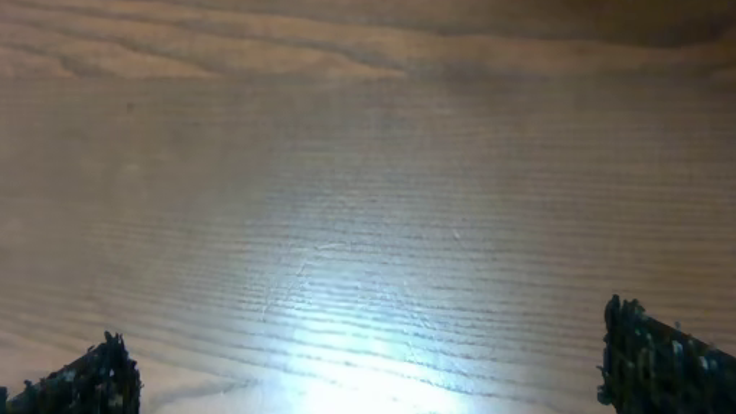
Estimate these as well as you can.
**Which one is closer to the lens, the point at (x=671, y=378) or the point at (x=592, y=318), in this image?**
point at (x=671, y=378)

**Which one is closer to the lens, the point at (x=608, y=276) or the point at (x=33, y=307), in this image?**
point at (x=608, y=276)

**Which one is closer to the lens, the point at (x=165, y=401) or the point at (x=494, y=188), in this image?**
point at (x=494, y=188)

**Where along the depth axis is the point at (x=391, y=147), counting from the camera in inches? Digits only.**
9.7

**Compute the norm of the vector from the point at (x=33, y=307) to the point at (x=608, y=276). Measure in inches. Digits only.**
13.7

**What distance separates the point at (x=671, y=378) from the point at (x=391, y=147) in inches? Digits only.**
7.3

